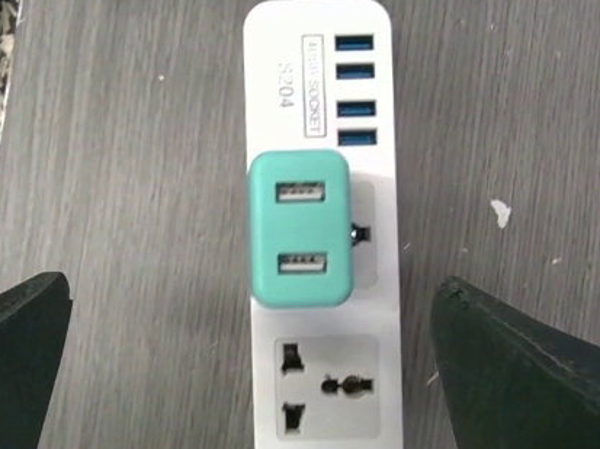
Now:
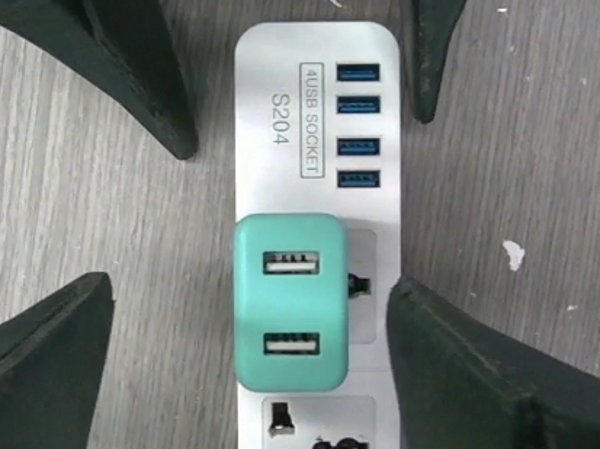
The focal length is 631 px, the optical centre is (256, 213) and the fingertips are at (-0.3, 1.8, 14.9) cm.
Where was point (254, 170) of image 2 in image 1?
[263, 131]
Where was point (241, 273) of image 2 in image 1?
[256, 201]
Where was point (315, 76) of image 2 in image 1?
[316, 46]
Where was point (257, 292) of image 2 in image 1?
[271, 218]
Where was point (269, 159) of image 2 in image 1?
[276, 121]
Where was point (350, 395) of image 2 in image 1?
[356, 334]
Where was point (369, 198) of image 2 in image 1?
[367, 154]
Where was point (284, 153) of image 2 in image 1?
[289, 115]
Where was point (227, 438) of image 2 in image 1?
[241, 388]
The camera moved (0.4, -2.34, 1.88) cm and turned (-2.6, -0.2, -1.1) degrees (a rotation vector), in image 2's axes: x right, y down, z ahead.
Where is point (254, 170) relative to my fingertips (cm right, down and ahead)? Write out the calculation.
In image 1: (263, 131)
Lens distortion: small
With the camera's turn undone = (263, 131) rotated by (2.6, 0.2, 1.1) degrees = (267, 102)
Parallax in y = 102 - 170 = -68 px
Pixels from centre = 102 - 213 = -111 px
Depth = (focal length * move down - pixels from centre * move ahead) / parallax = (631 * (-2.34) - (-111) * 1.88) / (-68) = (-1476.54 - (-208.68)) / (-68) = -1267.86 / (-68) = 18.6 cm
Right of the camera = (x - centre x) * depth / focal length = (254 - 256) * 18.6 / 631 = -0.1 cm
Down from the camera = (y - centre y) * depth / focal length = (170 - 213) * 18.6 / 631 = -1.3 cm
From the fingertips = (right, down, depth) - fingertips = (-0.1, -1.3, 18.6) - (-0.3, 1.8, 14.9) = (0.2, -3.1, 3.7) cm
Between the fingers? no
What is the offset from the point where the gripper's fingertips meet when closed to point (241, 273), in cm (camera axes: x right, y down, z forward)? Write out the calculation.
In image 1: (256, 201)
Lens distortion: small
With the camera's turn undone = (256, 201) rotated by (2.6, 0.2, 1.1) degrees = (259, 172)
Parallax in y = 172 - 273 = -101 px
Pixels from centre = 172 - 213 = -41 px
Depth = (focal length * move down - pixels from centre * move ahead) / parallax = (631 * (-2.34) - (-41) * 1.88) / (-101) = (-1476.54 - (-77.08)) / (-101) = -1399.46 / (-101) = 13.9 cm
Right of the camera = (x - centre x) * depth / focal length = (241 - 256) * 13.9 / 631 = -0.3 cm
Down from the camera = (y - centre y) * depth / focal length = (273 - 213) * 13.9 / 631 = 1.3 cm
From the fingertips = (right, down, depth) - fingertips = (-0.3, 1.3, 13.9) - (-0.3, 1.8, 14.9) = (0.0, -0.5, -1.0) cm
Between the fingers? maybe
